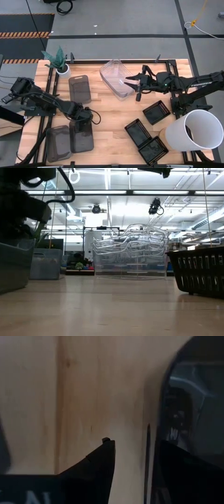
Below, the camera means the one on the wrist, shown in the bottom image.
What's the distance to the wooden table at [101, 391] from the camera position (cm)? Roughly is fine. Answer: 14cm
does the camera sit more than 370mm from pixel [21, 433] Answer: No
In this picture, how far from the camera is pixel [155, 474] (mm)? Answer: 164mm
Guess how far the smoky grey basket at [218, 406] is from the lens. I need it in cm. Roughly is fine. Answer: 14cm
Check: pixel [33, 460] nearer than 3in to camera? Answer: No
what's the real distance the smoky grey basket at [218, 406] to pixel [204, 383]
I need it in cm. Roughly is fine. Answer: 3cm
